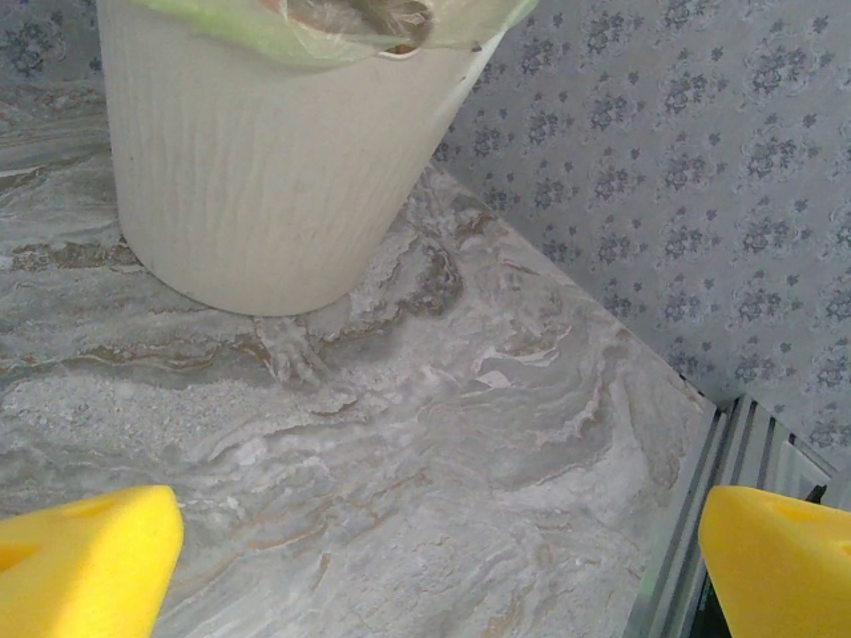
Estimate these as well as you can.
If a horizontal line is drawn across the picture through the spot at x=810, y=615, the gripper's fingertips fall above it.
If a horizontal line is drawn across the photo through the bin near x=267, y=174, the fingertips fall below it.
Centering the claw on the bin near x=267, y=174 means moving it 4.0 inches left and 0.6 inches up.
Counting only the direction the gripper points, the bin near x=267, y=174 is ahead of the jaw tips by 9.7 inches.
